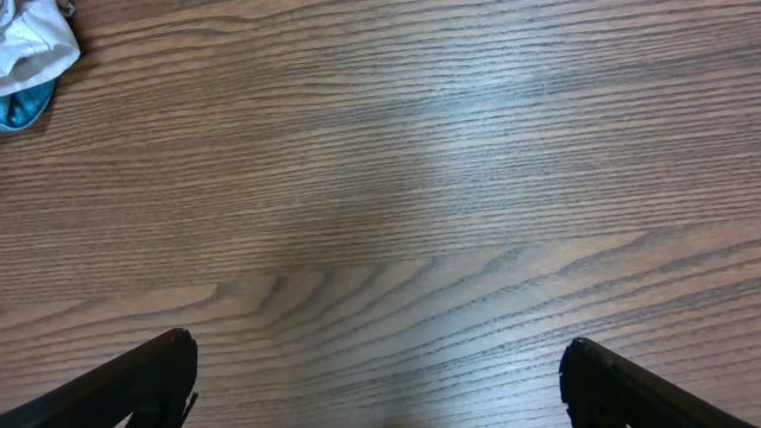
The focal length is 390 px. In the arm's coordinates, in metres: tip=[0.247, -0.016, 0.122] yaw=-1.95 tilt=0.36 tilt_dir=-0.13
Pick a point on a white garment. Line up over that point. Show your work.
White garment: at (38, 42)
Spot straight below the gripper: (400, 248)
Gap right in the picture ≈ -0.186 m
Gap up in the picture ≈ 0.109 m
Picture right, in the arm's axes = (cos(yaw), sin(yaw)) = (cos(-1.95), sin(-1.95)) = (-0.370, -0.929)
Picture up, in the arm's axes = (-sin(yaw), cos(yaw)) = (0.929, -0.370)
Move = gap right × picture right + gap up × picture up = -0.186 × (-0.370, -0.929) + 0.109 × (0.929, -0.370) = (0.170, 0.132) m
New position = tip + move = (0.247, -0.016) + (0.170, 0.132) = (0.417, 0.116) m
Distance to move = √(0.170² + 0.132²) = 0.215 m
Lined up already (within 0.02 m)? 0.215 ≥ 0.02, so no
